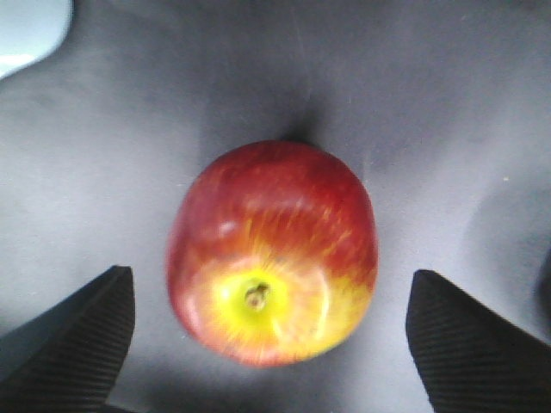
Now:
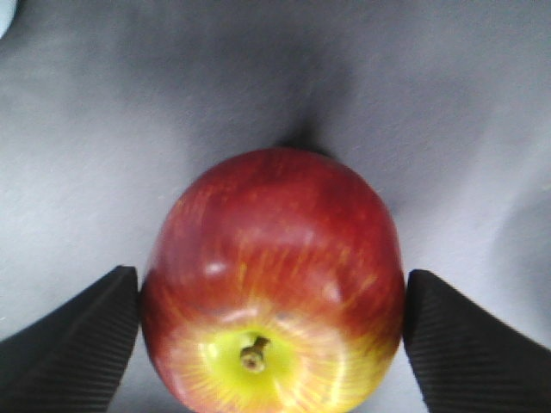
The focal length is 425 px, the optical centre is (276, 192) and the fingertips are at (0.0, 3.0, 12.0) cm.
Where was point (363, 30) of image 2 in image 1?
[353, 48]
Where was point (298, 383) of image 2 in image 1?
[291, 317]
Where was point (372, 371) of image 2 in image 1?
[349, 308]
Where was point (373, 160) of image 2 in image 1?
[360, 155]
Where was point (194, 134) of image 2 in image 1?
[209, 131]
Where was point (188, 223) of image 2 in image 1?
[206, 192]
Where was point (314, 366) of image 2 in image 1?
[303, 302]
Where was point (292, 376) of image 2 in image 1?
[287, 313]
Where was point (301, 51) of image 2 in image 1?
[301, 64]
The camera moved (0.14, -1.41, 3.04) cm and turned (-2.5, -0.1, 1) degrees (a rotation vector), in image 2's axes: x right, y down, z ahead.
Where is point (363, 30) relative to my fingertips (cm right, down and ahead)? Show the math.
Match in image 1: (353, 48)
Lens distortion: small
With the camera's turn undone = (353, 48) rotated by (2.5, 0.1, -1) degrees = (352, 26)
Shift in x = 352 − 363 = -11 px
Pixels from centre = 352 − 276 = 76 px
Depth = (focal length × move right − pixels from centre × move ahead) / shift = (425 × 0.14 − 76 × 3.04) / (-11) = (59.5 − 231.04) / (-11) = -171.54 / (-11) = 15.6 cm
Right of the camera = (x − centre x) × depth / focal length = (363 − 276) × 15.6 / 425 = 3.2 cm
Down from the camera = (y − centre y) × depth / focal length = (30 − 192) × 15.6 / 425 = -5.9 cm
Offset = (right, down, depth) − fingertips = (3.2, -5.9, 15.6) − (0.0, 3.0, 12.0) = (3.2, -8.9, 3.6) cm
Between the fingers? no
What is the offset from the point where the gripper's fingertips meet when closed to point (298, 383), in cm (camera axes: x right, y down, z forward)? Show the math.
Match in image 1: (291, 317)
Lens distortion: small
With the camera's turn undone = (291, 317) rotated by (2.5, 0.1, -1) degrees = (294, 297)
Shift in y = 297 − 383 = -86 px
Pixels from centre = 297 − 192 = 105 px
Depth = (focal length × move down − pixels from centre × move ahead) / shift = (425 × (-1.41) − 105 × 3.04) / (-86) = (-599.25 − 319.2) / (-86) = -918.45 / (-86) = 10.7 cm
Right of the camera = (x − centre x) × depth / focal length = (298 − 276) × 10.7 / 425 = 0.6 cm
Down from the camera = (y − centre y) × depth / focal length = (383 − 192) × 10.7 / 425 = 4.8 cm
Offset = (right, down, depth) − fingertips = (0.6, 4.8, 10.7) − (0.0, 3.0, 12.0) = (0.6, 1.8, -1.3) cm
Between the fingers? maybe
